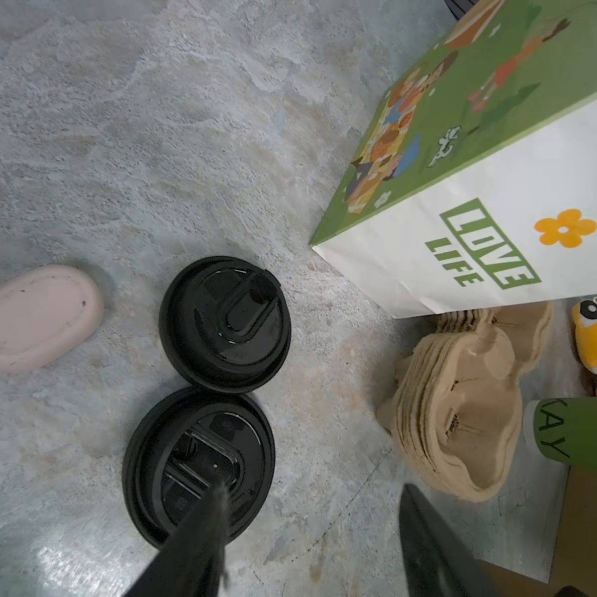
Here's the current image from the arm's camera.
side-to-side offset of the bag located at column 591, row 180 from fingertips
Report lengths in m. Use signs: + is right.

0.124

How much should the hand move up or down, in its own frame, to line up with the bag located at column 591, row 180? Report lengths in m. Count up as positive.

0.069

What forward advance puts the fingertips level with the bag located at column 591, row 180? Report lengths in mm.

91

